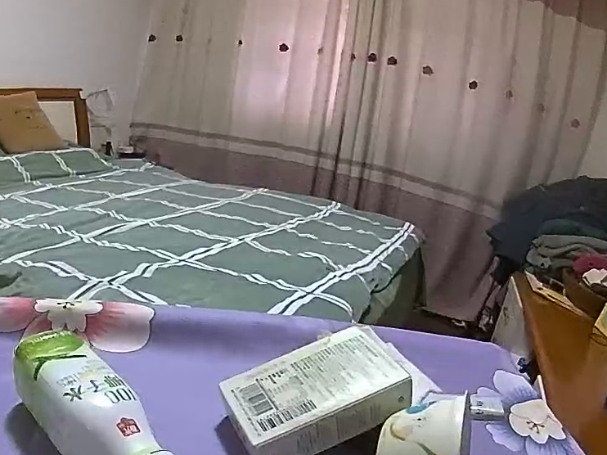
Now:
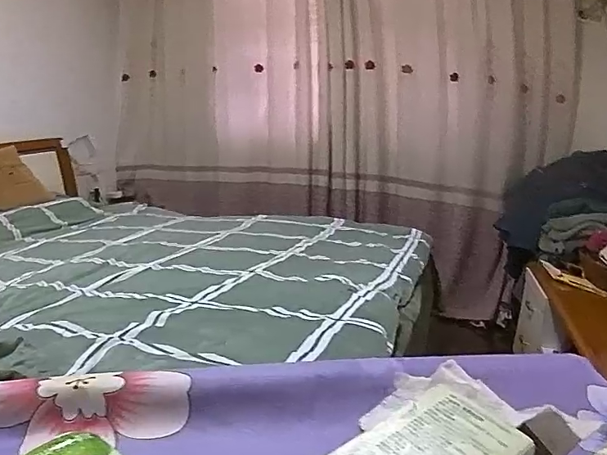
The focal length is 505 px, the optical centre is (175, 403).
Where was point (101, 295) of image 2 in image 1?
[98, 243]
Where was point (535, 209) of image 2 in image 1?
[530, 223]
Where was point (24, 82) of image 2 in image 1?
[53, 31]
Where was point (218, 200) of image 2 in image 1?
[225, 169]
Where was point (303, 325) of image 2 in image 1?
[276, 293]
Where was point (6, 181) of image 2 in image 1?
[23, 124]
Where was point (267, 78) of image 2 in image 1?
[290, 59]
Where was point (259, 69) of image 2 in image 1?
[284, 48]
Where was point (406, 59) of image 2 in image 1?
[429, 61]
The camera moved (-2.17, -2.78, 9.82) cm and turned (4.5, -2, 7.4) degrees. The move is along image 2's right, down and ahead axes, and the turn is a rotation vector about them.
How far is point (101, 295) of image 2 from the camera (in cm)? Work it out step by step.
In image 1: (98, 243)
Lens distortion: too large to triangulate
Estimated depth ≈ 121.8 cm
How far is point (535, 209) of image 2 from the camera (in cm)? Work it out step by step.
In image 1: (530, 223)
Lens distortion: too large to triangulate
Estimated depth ≈ 169.9 cm
